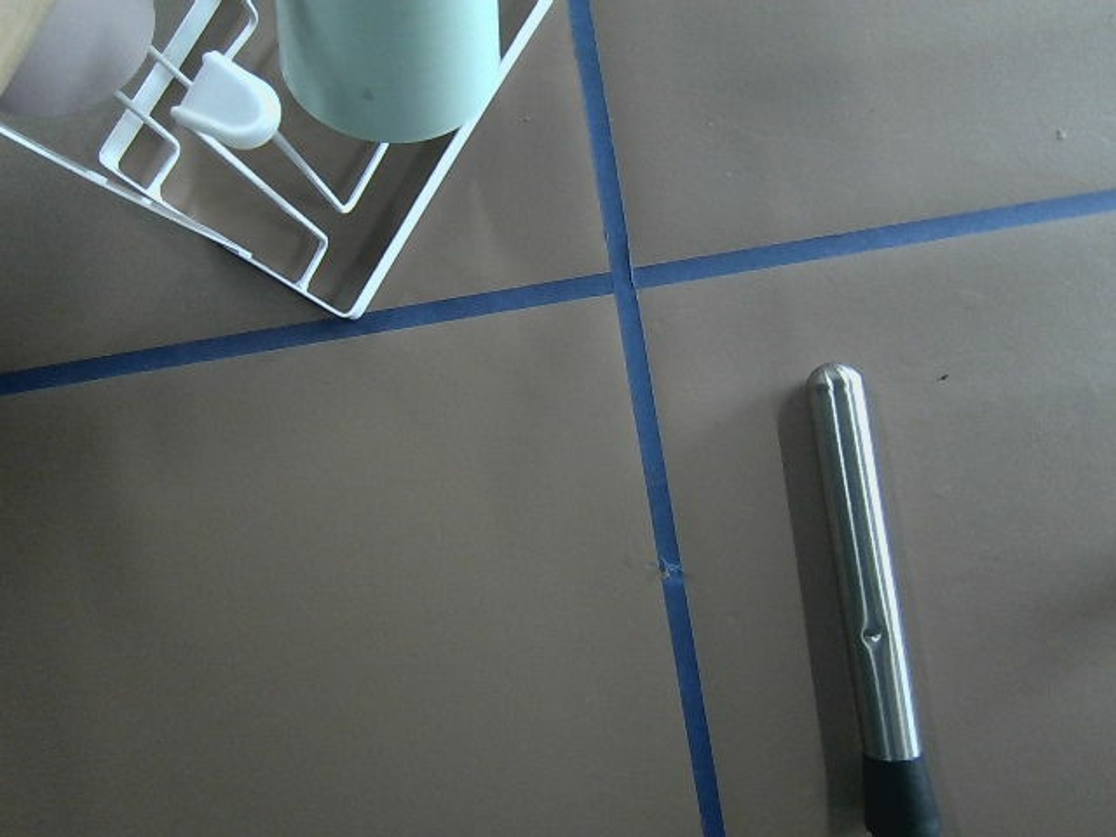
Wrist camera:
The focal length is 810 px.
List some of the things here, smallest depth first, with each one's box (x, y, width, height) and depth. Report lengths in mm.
- light green cup: [276, 0, 224, 143], 249 mm
- silver metal rod: [809, 364, 112, 398], 350 mm
- white wire dish rack: [0, 0, 553, 319], 364 mm

